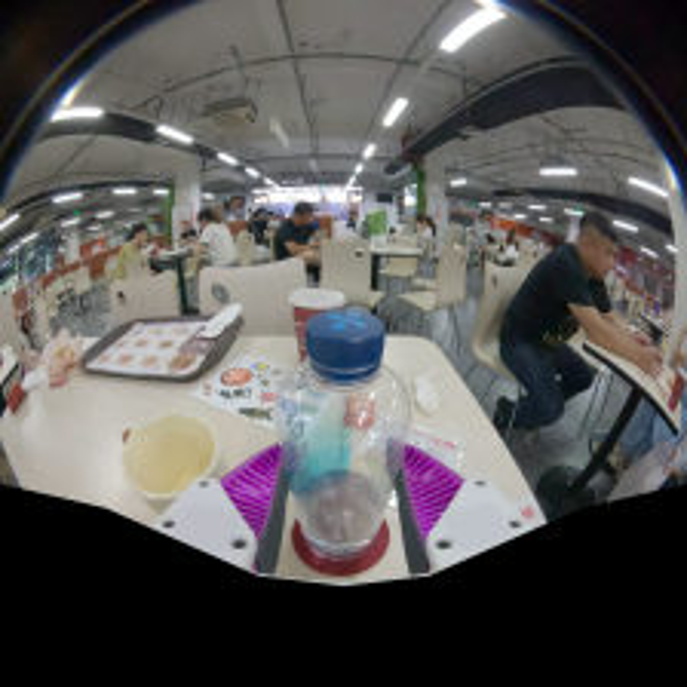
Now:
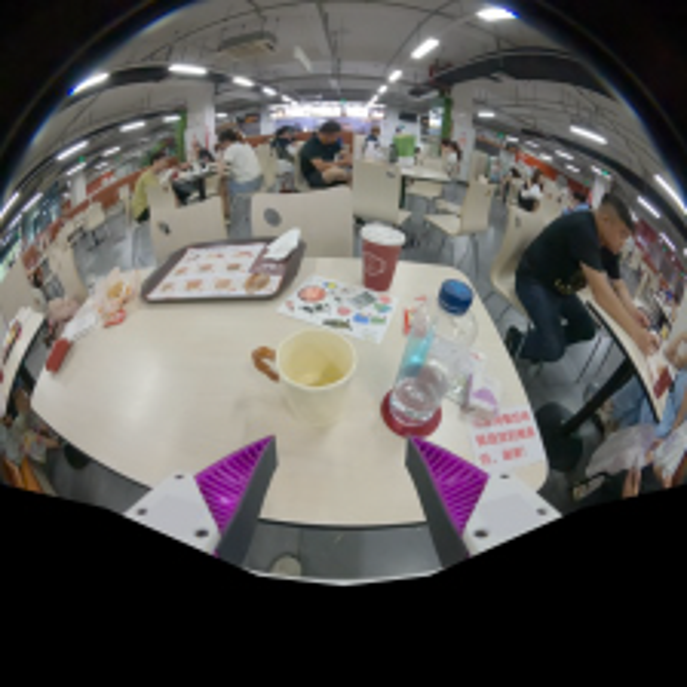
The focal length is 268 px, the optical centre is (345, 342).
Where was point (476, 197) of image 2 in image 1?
[451, 265]
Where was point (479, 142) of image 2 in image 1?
[454, 215]
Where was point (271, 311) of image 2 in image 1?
[185, 394]
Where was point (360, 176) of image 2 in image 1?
[329, 256]
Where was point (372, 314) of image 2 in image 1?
[302, 401]
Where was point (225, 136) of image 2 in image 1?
[203, 215]
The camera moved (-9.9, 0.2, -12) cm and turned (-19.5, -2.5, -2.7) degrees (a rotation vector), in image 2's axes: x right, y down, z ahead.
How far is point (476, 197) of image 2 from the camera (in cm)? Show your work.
Match in image 1: (451, 265)
Lens distortion: too large to triangulate
Estimated depth ≈ 149.2 cm
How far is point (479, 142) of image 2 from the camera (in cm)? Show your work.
Match in image 1: (454, 215)
Lens distortion: too large to triangulate
Estimated depth ≈ 458.9 cm
